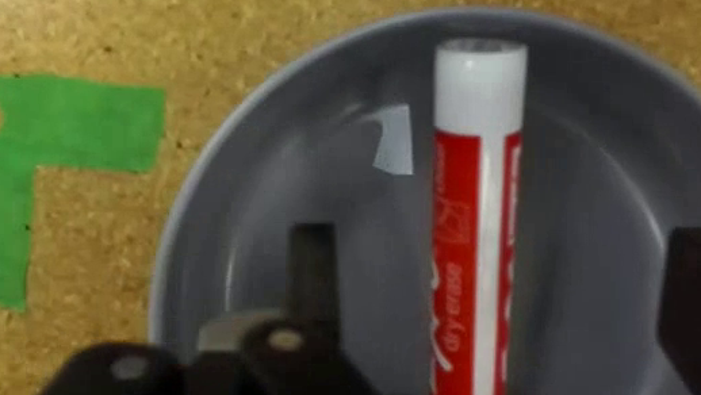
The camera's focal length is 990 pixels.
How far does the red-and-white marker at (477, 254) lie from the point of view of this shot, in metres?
0.191 m
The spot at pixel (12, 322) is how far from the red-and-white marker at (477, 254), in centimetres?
12.2 cm
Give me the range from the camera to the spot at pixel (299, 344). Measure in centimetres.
12.3 cm
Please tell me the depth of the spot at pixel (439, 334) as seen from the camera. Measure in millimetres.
201 mm
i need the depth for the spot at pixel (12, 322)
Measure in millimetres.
245 mm
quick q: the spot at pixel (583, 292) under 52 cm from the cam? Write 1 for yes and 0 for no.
1
